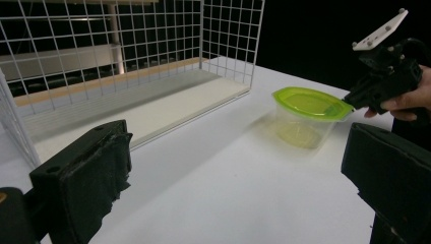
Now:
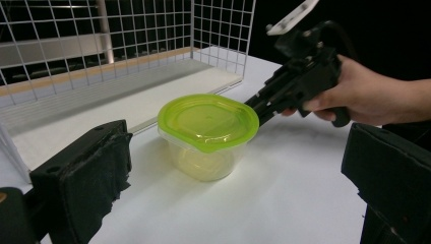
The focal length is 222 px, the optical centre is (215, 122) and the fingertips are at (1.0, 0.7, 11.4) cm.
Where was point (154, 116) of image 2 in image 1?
[165, 125]
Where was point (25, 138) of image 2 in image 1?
[45, 146]
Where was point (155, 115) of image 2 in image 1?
[165, 124]
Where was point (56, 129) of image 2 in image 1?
[72, 137]
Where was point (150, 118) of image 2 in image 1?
[161, 127]
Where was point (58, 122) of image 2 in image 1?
[74, 130]
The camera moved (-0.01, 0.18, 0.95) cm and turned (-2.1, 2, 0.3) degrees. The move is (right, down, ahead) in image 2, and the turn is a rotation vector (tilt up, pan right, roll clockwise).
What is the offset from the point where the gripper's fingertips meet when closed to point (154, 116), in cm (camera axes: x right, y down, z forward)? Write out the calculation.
In image 1: (165, 125)
Lens distortion: small
Without the rotation = (165, 125) rotated by (2.1, -2, -0.3) degrees = (157, 117)
Disparity in x = 157 − 154 = 3 px, too small to triangulate
Depth ≈ 31.6 cm
Right of the camera = (x − centre x) × depth ÷ focal length = (154 − 215) × 31.6 ÷ 222 = -8.7 cm
Down from the camera = (y − centre y) × depth ÷ focal length = (116 − 122) × 31.6 ÷ 222 = -0.9 cm
Offset = (right, down, depth) − fingertips = (-8.7, -0.9, 31.6) − (1.0, 0.7, 11.4) = (-9.7, -1.6, 20.2) cm
Between the fingers? no
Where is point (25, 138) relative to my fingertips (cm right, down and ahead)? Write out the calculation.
In image 1: (45, 146)
Lens distortion: small
Without the rotation = (45, 146) rotated by (2.1, -2, -0.3) degrees = (33, 139)
Disparity in x = 33 − 25 = 8 px, too small to triangulate
Depth ≈ 25.0 cm
Right of the camera ≈ -21.7 cm
Down from the camera ≈ 1.9 cm
Offset = (right, down, depth) − fingertips = (-21.7, 1.9, 25.0) − (1.0, 0.7, 11.4) = (-22.7, 1.2, 13.6) cm
Between the fingers? no
